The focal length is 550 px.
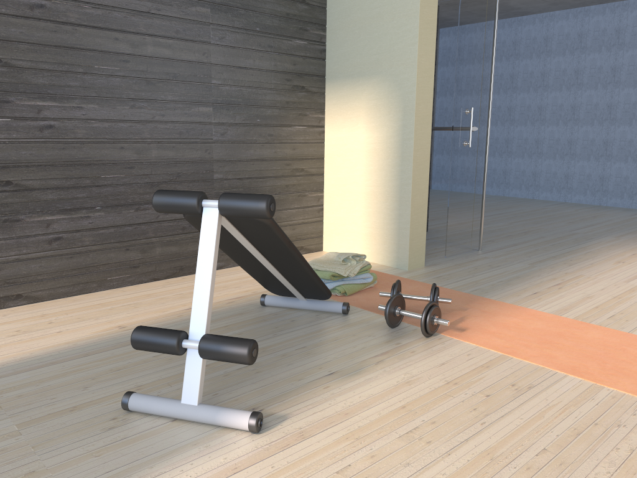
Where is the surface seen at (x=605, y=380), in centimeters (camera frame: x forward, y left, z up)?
(219, -114, -56)

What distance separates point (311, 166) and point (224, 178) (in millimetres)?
807

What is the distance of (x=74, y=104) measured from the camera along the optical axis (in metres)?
3.07

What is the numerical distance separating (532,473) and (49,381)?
1.74 m

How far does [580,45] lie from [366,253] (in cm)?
574

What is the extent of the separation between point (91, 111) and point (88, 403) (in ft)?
5.99

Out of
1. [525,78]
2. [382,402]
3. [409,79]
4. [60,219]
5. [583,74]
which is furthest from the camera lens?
[525,78]

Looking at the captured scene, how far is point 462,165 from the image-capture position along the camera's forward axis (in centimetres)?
427

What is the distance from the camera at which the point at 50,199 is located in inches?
120

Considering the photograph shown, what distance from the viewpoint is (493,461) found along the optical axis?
164 centimetres

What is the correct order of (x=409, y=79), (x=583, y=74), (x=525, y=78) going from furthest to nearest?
1. (x=525, y=78)
2. (x=583, y=74)
3. (x=409, y=79)

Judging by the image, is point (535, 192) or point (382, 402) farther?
point (535, 192)

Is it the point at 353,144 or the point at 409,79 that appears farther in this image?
the point at 353,144

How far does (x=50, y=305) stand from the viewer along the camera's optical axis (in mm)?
3038

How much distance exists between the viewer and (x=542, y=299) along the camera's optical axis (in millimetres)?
3281

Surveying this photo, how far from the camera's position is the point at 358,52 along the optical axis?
404cm

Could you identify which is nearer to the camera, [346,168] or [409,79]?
[409,79]

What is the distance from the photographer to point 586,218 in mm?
6604

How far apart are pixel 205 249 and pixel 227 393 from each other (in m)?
0.57

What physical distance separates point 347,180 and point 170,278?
60.3 inches

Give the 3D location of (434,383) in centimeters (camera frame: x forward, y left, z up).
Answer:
(215, -45, -56)

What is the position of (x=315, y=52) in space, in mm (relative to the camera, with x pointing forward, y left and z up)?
(4205, 26, 1420)

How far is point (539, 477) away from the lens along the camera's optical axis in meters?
1.57
